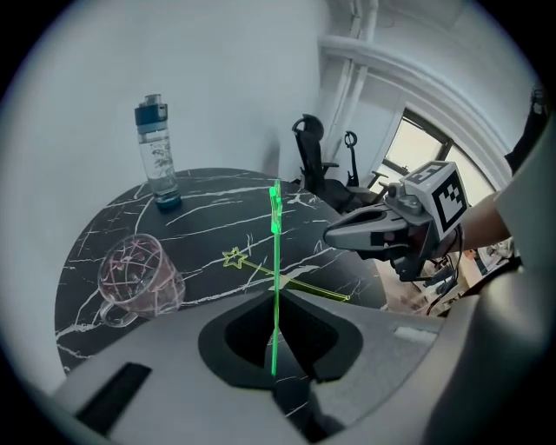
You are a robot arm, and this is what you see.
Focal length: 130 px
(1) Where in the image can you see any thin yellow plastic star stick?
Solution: (317, 289)
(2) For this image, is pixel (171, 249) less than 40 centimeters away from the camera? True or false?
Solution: True
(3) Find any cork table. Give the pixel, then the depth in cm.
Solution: Can't see any cork table
